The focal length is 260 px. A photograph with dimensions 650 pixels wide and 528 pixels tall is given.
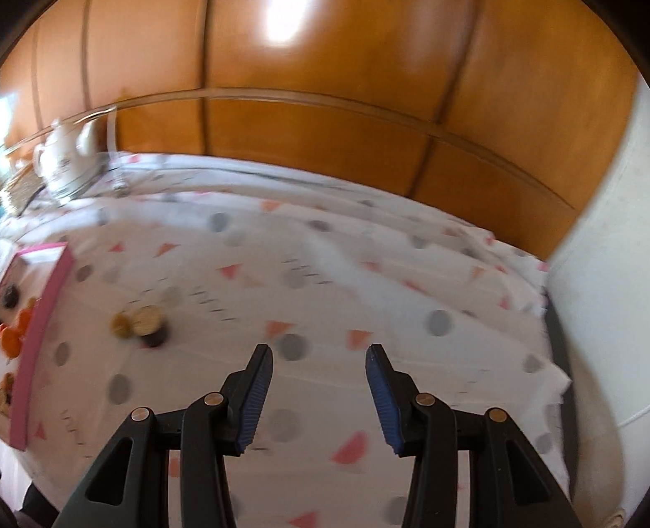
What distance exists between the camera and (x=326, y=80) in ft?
0.984

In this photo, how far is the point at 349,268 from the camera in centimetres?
29.0

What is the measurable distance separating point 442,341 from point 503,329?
0.433ft

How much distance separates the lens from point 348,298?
28.5cm

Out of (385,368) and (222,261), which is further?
(222,261)

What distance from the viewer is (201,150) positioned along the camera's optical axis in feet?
1.335

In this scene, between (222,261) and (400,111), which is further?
(400,111)

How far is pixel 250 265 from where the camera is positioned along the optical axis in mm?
294

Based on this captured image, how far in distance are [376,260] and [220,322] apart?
197mm

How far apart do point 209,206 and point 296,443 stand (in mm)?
307

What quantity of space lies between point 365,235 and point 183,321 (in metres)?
0.237

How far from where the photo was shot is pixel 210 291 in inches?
10.22

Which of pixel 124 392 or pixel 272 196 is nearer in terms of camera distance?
pixel 124 392

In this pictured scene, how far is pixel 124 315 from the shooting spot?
197 millimetres

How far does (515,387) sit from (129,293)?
18.10 inches

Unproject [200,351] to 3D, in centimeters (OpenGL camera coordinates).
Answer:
(-11.8, -8.2, -21.2)

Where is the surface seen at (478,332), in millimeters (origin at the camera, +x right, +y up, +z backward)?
(165, -71, -231)

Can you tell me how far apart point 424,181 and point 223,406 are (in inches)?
16.40

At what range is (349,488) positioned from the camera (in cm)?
14.9

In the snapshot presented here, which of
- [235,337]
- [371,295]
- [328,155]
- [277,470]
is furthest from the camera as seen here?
[328,155]

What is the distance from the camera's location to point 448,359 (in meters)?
0.242

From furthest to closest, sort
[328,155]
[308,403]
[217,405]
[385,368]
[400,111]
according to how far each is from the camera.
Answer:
[328,155] → [400,111] → [308,403] → [385,368] → [217,405]

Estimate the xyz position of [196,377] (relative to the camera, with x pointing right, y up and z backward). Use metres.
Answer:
(-0.117, -0.101, -0.195)
